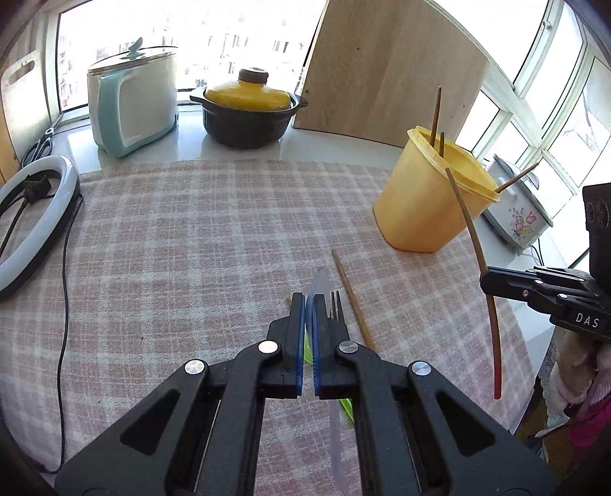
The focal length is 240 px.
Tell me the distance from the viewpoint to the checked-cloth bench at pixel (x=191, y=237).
About 9.0 inches
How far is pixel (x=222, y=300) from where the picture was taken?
About 7.9 inches
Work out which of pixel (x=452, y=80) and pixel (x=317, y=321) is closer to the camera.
Pixel (x=317, y=321)
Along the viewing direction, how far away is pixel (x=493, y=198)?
About 8.6 inches
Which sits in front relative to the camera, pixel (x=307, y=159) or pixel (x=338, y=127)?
Pixel (x=307, y=159)
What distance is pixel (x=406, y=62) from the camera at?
About 15.1 inches
